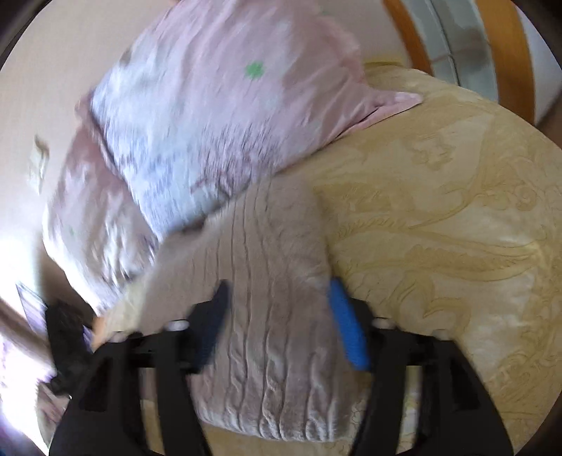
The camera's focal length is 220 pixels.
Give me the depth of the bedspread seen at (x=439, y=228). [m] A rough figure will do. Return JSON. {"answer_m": 0.13}
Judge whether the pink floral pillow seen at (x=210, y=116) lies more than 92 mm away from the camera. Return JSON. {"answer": true}
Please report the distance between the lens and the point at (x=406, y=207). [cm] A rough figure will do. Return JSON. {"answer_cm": 15}
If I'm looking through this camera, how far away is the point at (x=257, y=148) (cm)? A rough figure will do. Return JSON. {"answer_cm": 24}
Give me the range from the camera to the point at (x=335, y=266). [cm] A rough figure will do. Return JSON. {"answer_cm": 16}
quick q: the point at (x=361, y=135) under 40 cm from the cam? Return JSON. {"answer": true}
